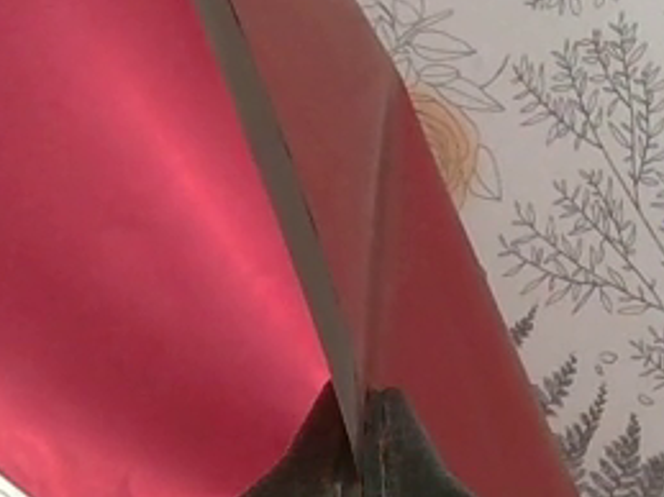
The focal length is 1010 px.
**Question:** Is the distance from the camera to point (578, 83) greater than the distance to point (155, 170)?
**Answer:** yes

**Question:** For the log: distance between point (155, 170) and point (457, 3) (metres)? A rough figure will do.
**Answer:** 0.10 m

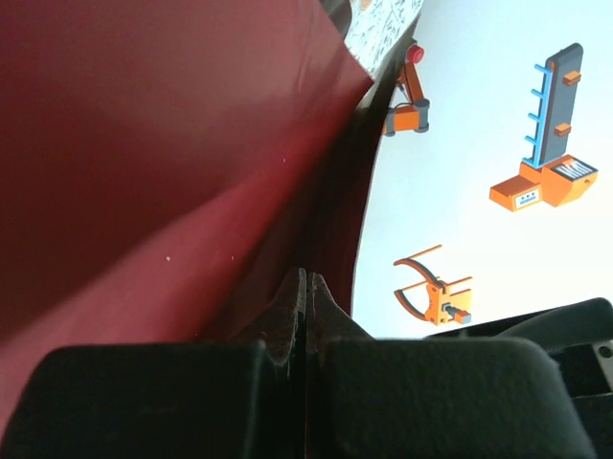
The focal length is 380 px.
**Question:** Is the distance from the camera to point (424, 21) greater than the distance to point (518, 265)?
**Answer:** no

**Question:** For the log: distance between point (392, 270) and point (73, 435) (metres)? A rough figure will do.
**Answer:** 0.76 m

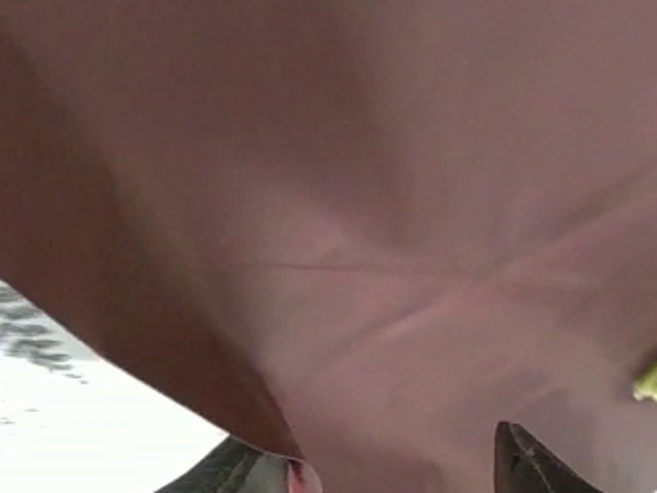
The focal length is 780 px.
**Question:** Is the distance from the camera to point (315, 258) greater than the distance to point (622, 450)?
**Answer:** no

**Question:** For the log: distance between point (315, 258) and point (159, 127) (metres)? A rough figure will do.
**Answer:** 0.04 m

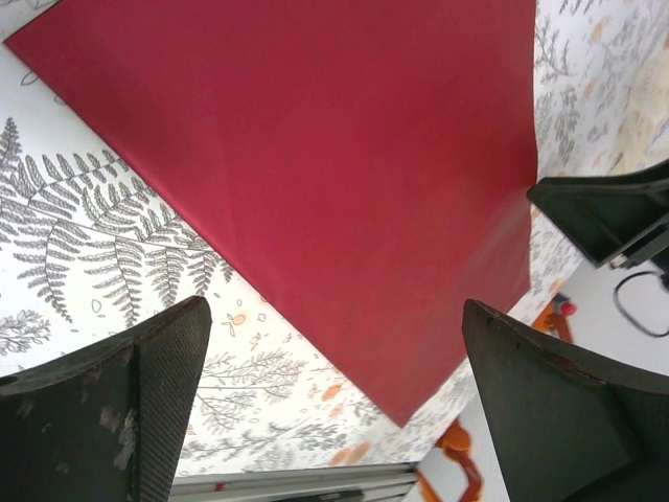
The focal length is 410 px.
**Question:** Is the distance from the camera to point (352, 484) greater than the distance to point (164, 114)?
**Answer:** yes

**Question:** For the log: distance between point (132, 273) and point (338, 137) (metres)? A rough figure will do.
**Answer:** 0.13 m

